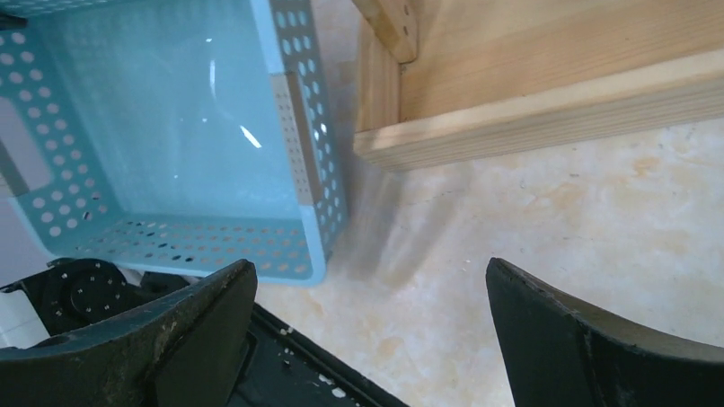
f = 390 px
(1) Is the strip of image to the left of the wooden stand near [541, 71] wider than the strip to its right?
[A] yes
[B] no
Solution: A
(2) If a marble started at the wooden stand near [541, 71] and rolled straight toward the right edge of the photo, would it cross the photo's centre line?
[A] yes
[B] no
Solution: B
